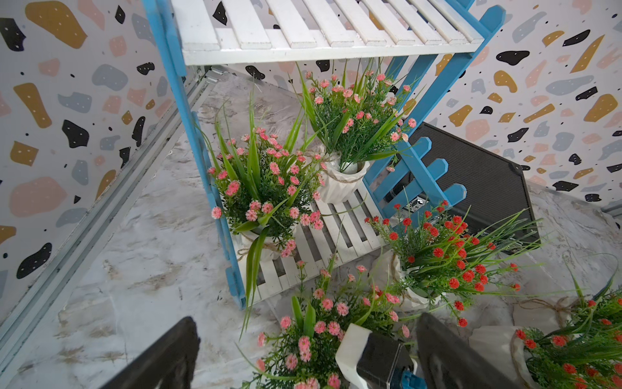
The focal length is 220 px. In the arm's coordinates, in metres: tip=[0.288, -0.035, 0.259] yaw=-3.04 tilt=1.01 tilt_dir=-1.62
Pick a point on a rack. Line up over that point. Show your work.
Rack: at (443, 30)
Spot straight below the gripper: (265, 332)
Offset right in the image ≈ 0.117 m
Offset up in the image ≈ 0.218 m
Image right, in the arm's axes = (cos(yaw), sin(yaw)) = (cos(-3.04), sin(-3.04)) = (-0.995, -0.101)
Image up, in the arm's axes = (-sin(yaw), cos(yaw)) = (0.101, -0.995)
Move = offset right × image right + offset up × image up = 0.117 × (-0.995, -0.101) + 0.218 × (0.101, -0.995) = (-0.094, -0.229) m
New position = tip + move = (0.288, -0.035) + (-0.094, -0.229) = (0.194, -0.264) m
Distance to move = √((-0.094)² + (-0.229)²) = 0.248 m
Lined up before moving (within 0.02 m)? 0.248 ≥ 0.02, so no
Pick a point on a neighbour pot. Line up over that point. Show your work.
Neighbour pot: at (495, 342)
Spot straight below the gripper: (265, 332)
Offset right in the image ≈ 0.344 m
Offset up in the image ≈ -0.014 m
Image right, in the arm's axes = (cos(yaw), sin(yaw)) = (cos(-3.04), sin(-3.04)) = (-0.995, -0.101)
Image up, in the arm's axes = (-sin(yaw), cos(yaw)) = (0.101, -0.995)
Move = offset right × image right + offset up × image up = 0.344 × (-0.995, -0.101) + (-0.014) × (0.101, -0.995) = (-0.344, -0.021) m
New position = tip + move = (0.288, -0.035) + (-0.344, -0.021) = (-0.056, -0.056) m
Distance to move = √((-0.344)² + (-0.021)²) = 0.345 m
Lined up before moving (within 0.02 m)? 0.345 ≥ 0.02, so no
